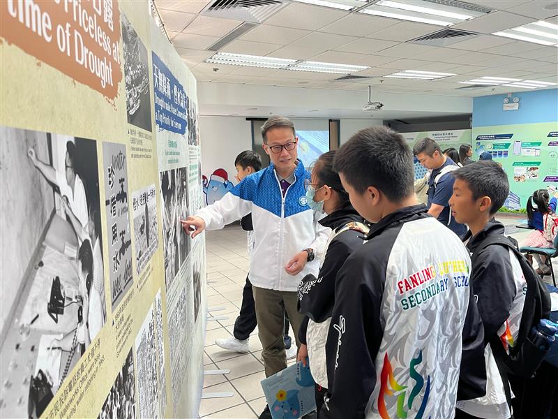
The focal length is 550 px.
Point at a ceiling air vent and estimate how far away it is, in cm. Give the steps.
Pixel: (444, 38)
Edge pixels: (409, 41), (478, 34)
Size in pixels = sqrt((478 - 409)**2 + (41 - 34)**2) = 69 px
Real size ~ 60.6 cm
Depth = focal length * real size / size in pixels = 550 * 60.6 / 69 = 483.0 cm
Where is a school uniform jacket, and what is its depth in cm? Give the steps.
Pixel: (325, 288)
Edge pixels: (314, 380), (346, 205)
Size in pixels = sqrt((346 - 314)**2 + (380 - 205)**2) = 178 px
Real size ~ 72.7 cm
Depth = focal length * real size / size in pixels = 550 * 72.7 / 178 = 224.6 cm
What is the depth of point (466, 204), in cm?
251.9
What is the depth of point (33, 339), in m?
1.591
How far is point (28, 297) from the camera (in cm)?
158.4
